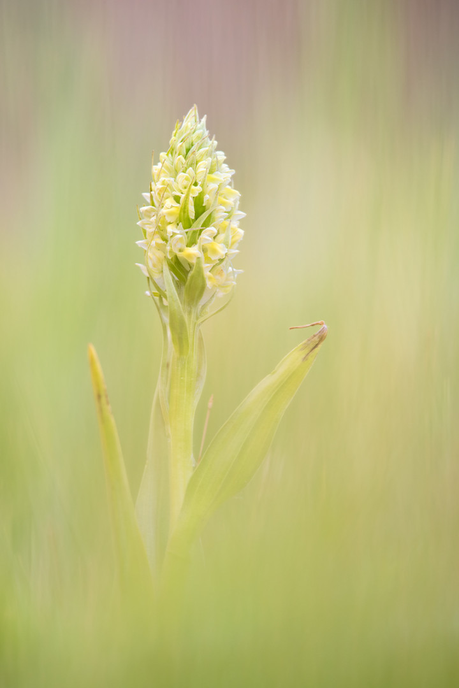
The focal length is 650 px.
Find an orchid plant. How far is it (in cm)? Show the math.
Pixel: (182, 309)
Edges: (167, 584), (196, 109)
Size in pixels = √((196 - 167)² + (584 - 109)²) = 476 px
True size ≈ 15.8 cm
Depth = focal length · true size / size in pixels = 650 · 15.8 / 476 = 21.6 cm
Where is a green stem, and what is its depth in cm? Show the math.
Pixel: (182, 421)
Edges: (171, 526), (192, 322)
Size in pixels = √((192 - 171)² + (526 - 322)²) = 205 px
True size ≈ 7.0 cm
Depth = focal length · true size / size in pixels = 650 · 7.0 / 205 = 22.2 cm
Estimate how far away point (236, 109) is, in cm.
26.2
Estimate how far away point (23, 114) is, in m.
0.227
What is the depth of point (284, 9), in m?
0.234
